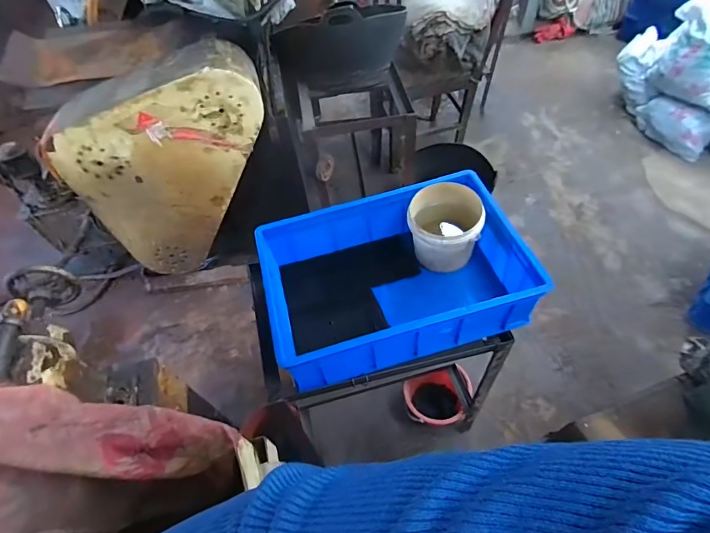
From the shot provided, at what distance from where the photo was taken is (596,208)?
1.874 meters

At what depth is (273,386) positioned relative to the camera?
0.794 meters

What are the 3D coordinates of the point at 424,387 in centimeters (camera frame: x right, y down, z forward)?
(25.1, 43.6, 144.2)

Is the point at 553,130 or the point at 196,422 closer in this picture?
the point at 196,422

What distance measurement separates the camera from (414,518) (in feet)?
0.606

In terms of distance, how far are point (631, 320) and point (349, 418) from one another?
1162mm

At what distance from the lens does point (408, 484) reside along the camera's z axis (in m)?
0.206

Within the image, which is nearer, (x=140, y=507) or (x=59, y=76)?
(x=140, y=507)

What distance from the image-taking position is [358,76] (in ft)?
4.730

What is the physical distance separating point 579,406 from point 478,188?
97.2cm

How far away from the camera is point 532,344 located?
1540 mm

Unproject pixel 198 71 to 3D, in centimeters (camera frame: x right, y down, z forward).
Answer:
(-38.4, -47.9, 98.3)

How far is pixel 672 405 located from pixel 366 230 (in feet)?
2.468

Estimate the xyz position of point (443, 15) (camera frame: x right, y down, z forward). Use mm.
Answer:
(331, -934, 1488)

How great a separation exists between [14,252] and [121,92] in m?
1.442

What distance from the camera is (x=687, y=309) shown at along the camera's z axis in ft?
4.983

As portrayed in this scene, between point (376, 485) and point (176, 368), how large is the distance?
158.4 cm

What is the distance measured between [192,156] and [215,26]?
340mm

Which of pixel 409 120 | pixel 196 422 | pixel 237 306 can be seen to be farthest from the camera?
pixel 237 306

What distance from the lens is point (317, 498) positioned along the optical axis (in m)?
0.232

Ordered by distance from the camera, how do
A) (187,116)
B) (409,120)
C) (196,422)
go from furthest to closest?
(409,120) → (187,116) → (196,422)

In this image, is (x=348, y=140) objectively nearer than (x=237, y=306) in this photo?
No

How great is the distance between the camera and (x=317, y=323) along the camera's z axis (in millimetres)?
874
